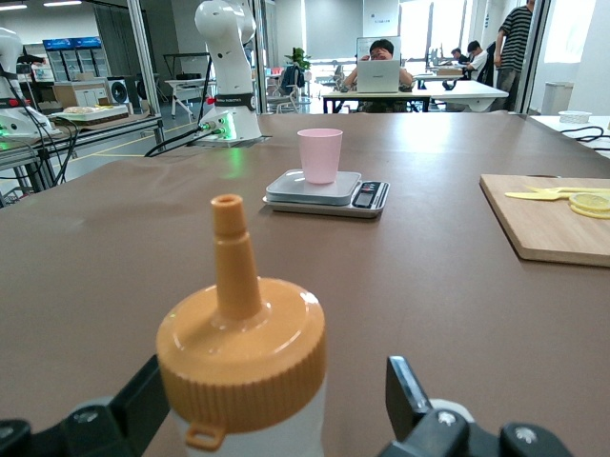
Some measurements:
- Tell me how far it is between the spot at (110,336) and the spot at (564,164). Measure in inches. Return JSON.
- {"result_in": 37.8}
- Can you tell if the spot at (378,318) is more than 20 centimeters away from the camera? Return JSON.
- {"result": true}
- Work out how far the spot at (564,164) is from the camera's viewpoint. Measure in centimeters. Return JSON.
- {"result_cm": 84.4}
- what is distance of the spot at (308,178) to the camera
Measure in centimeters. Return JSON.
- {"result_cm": 63.6}
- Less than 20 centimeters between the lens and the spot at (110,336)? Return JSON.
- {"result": false}
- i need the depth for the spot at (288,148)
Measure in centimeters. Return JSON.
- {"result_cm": 109.2}
